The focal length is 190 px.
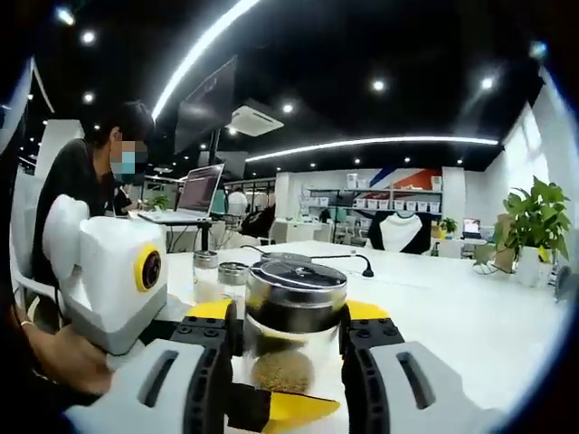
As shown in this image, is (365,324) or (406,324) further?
(406,324)

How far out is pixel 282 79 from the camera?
87.62 inches

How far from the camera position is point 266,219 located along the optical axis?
2.55 meters

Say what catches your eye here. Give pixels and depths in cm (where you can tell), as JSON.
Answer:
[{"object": "person", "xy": [86, 185]}, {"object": "laptop", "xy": [194, 194], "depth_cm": 84.3}, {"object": "potted plant", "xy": [534, 221]}]

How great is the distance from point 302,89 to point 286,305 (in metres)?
3.11

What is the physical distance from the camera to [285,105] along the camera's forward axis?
2912mm

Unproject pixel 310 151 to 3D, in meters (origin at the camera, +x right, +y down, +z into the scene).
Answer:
(0.691, -1.916, 5.340)

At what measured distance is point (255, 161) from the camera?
5.51 m

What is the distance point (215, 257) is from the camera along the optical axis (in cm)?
30.4

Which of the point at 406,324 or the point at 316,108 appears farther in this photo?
the point at 316,108

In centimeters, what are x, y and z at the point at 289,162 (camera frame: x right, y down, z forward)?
(8.7, -169.9, 578.5)

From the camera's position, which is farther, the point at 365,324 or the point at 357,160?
the point at 357,160

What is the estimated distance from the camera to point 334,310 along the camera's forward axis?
0.09 m

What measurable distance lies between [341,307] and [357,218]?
5.46 metres

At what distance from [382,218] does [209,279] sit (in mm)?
1237

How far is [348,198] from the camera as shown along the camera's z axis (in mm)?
3836

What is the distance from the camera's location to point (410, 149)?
403.9 cm

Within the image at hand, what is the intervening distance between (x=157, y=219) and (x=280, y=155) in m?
5.26
